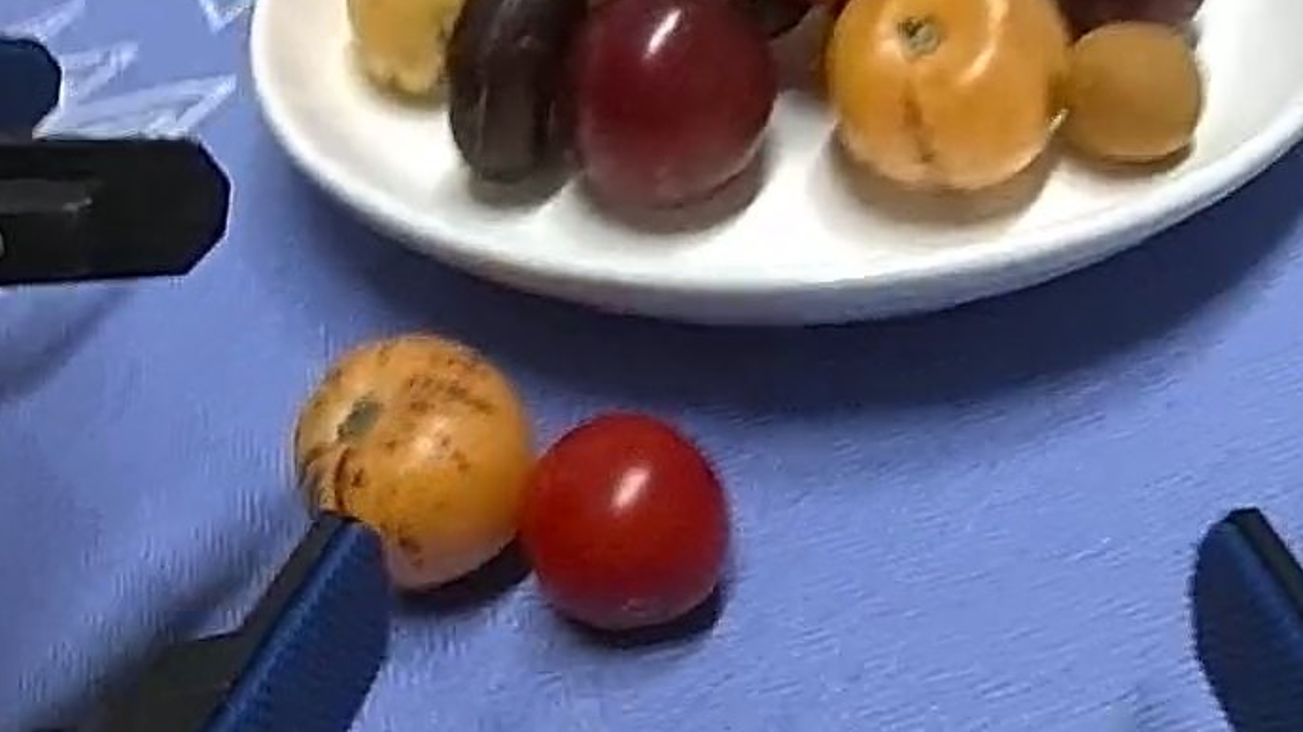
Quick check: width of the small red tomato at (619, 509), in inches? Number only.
1.2
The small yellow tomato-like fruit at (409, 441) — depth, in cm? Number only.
15.9
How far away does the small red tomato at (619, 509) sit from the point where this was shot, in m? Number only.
0.154
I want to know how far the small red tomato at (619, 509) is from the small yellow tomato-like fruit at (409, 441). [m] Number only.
0.033
